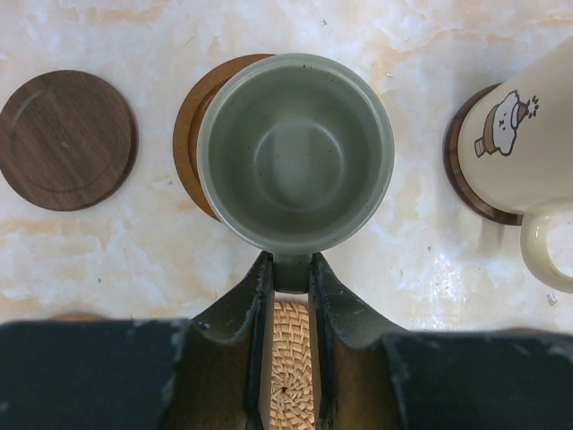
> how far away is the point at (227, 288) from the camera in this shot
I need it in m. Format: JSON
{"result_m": 0.220}
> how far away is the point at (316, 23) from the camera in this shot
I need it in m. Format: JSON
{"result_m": 0.225}
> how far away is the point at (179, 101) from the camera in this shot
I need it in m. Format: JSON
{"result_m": 0.225}
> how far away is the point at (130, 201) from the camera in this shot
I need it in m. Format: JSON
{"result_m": 0.223}
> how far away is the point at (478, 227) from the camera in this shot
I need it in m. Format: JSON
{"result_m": 0.219}
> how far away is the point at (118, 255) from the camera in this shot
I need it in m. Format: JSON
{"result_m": 0.222}
